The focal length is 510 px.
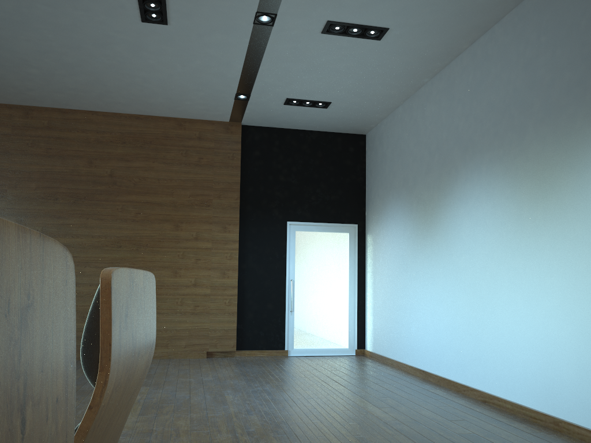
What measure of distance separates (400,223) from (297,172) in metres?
2.11

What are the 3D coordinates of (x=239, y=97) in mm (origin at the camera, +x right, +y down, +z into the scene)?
(-784, -2063, 7127)

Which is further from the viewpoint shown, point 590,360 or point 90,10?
point 90,10

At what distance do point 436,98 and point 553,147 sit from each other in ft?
7.56

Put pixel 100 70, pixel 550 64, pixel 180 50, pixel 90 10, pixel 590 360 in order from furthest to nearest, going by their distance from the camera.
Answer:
pixel 100 70 > pixel 180 50 > pixel 90 10 > pixel 550 64 > pixel 590 360

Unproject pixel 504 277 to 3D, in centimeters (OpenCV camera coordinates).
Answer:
(195, 31, 478)

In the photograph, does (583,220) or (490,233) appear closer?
(583,220)

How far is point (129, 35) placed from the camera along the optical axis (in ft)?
17.7

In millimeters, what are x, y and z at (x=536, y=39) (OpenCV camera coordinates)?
(2092, -1786, 4440)

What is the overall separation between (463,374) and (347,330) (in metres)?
3.11

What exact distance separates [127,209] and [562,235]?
5947 millimetres

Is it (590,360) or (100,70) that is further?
(100,70)

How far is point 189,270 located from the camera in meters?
7.84

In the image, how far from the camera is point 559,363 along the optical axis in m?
4.04

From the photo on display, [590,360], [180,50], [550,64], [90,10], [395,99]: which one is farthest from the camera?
[395,99]

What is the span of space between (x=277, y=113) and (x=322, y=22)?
2750mm

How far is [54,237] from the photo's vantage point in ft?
24.5

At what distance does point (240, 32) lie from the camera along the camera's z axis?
528cm

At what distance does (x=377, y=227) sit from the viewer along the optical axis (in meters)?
8.07

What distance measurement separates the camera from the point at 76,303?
7471mm

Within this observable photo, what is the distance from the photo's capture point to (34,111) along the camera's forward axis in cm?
756

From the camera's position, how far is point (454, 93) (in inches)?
229

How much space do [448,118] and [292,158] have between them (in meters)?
3.09
